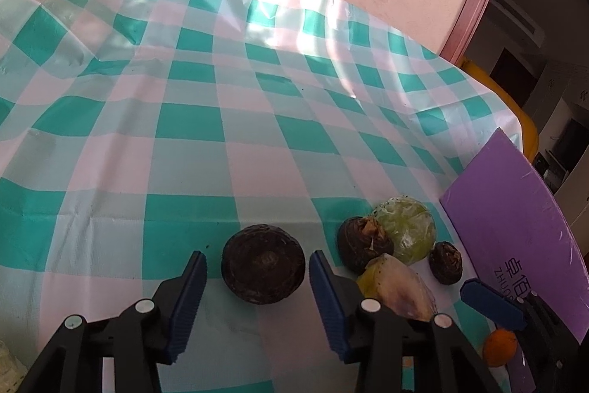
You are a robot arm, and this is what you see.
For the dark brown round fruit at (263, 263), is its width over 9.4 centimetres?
no
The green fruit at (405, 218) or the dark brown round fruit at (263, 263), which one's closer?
The dark brown round fruit, I think.
